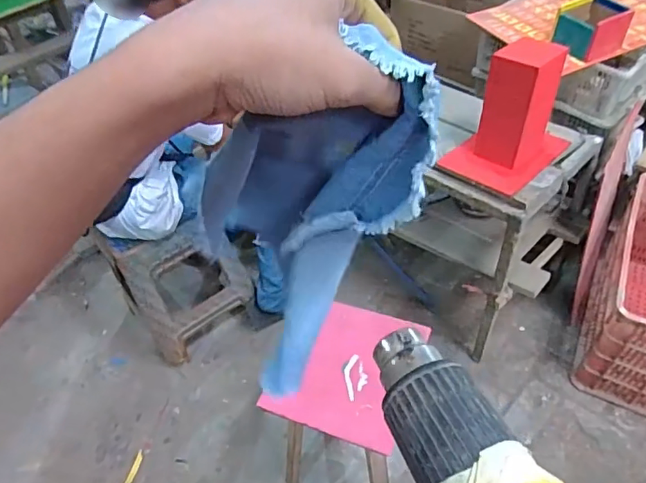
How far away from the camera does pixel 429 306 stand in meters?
1.776

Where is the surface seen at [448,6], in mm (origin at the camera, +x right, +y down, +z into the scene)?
(515, -970, 2123)

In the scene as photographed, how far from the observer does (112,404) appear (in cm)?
162.6

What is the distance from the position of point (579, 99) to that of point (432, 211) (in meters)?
0.555

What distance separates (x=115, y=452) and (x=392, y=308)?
3.205ft

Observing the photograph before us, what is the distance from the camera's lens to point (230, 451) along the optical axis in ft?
4.819

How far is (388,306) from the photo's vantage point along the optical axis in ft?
5.966

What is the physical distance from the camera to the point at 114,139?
193 mm

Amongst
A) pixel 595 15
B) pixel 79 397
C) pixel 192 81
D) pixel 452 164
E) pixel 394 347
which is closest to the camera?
pixel 192 81

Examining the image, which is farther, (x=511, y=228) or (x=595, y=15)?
(x=595, y=15)

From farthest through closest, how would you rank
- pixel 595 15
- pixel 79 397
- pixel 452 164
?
pixel 79 397, pixel 595 15, pixel 452 164

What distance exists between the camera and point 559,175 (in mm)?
1259

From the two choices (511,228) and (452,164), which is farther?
(452,164)

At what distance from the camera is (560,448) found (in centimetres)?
142.2

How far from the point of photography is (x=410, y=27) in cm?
230.1

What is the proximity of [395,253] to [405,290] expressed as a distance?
0.656 feet

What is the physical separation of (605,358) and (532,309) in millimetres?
351

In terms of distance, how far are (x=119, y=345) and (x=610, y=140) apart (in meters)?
1.737

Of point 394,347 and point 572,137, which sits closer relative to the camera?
point 394,347

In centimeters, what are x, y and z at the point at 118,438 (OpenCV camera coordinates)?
(-61.4, 59.1, 154.6)

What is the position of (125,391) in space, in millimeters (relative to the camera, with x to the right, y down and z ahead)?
(-634, 481, 1653)

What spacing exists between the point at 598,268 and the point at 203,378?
144.2cm

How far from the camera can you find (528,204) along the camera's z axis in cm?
119.0
